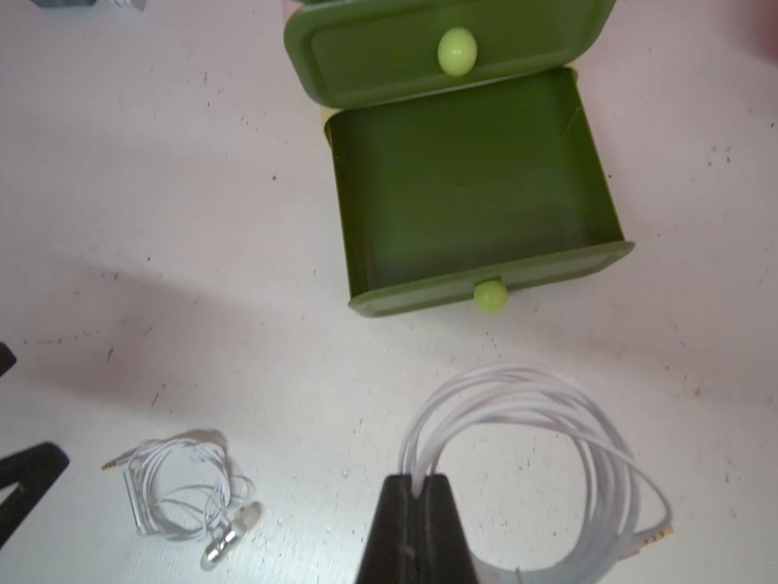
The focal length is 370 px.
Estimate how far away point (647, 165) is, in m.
0.331
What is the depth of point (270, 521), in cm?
27.3
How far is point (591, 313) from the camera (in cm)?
30.0
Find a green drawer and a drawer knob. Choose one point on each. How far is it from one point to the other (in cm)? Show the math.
Green drawer: pixel (534, 9), depth ≈ 22.5 cm
Drawer knob: pixel (458, 48), depth ≈ 22.3 cm
Gap in the image plane ≈ 5.3 cm
Depth gap = 22.5 − 22.3 = 0.2 cm
Total distance = √(gap in the image plane² + depth gap²) = √(5.3² + 0.2²) = 5.3 cm
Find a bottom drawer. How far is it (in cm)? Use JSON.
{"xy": [472, 179], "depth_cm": 33.2}
